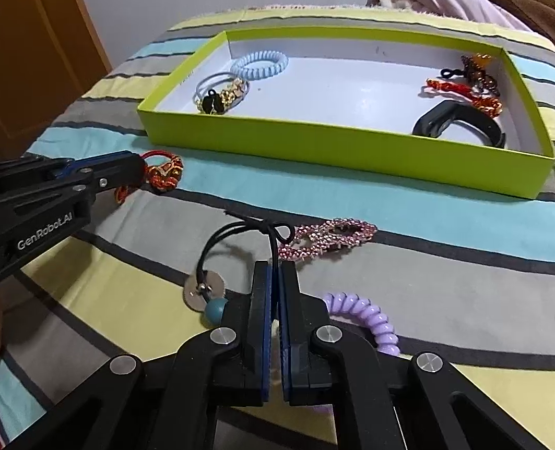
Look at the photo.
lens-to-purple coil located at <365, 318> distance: 5 inches
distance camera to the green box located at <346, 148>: 7 inches
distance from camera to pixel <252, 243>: 7 inches
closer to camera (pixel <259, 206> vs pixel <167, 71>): pixel <259, 206>
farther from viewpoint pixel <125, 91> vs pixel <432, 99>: pixel <125, 91>
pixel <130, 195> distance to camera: 8 inches
